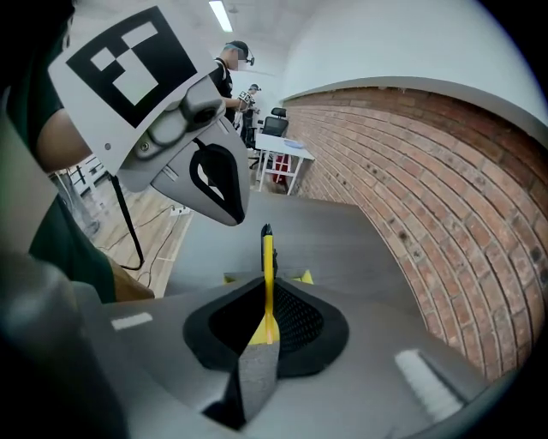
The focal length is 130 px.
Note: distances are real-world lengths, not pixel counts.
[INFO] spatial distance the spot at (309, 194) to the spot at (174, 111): 1345 mm
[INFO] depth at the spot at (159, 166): 76 mm
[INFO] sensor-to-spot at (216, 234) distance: 367 mm
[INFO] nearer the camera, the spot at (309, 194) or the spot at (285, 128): the spot at (309, 194)
